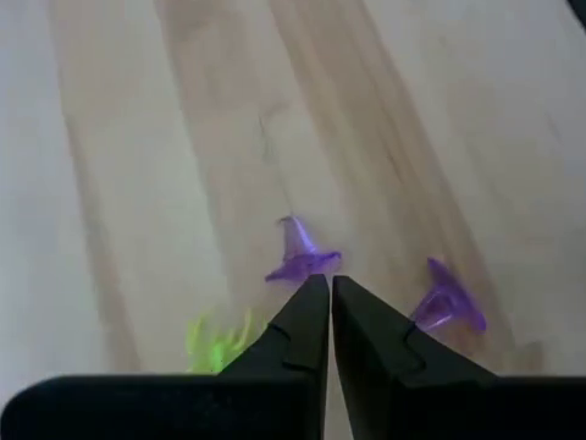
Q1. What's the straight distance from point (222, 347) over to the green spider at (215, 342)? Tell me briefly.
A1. About 3 mm, straight-line.

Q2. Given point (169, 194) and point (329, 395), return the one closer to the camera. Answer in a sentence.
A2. Point (329, 395) sits closer.

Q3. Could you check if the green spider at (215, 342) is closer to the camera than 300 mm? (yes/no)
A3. Yes

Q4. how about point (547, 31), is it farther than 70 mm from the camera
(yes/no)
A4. Yes

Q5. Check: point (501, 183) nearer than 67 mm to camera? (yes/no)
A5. No

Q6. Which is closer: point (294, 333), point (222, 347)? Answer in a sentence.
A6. Point (294, 333) is nearer.

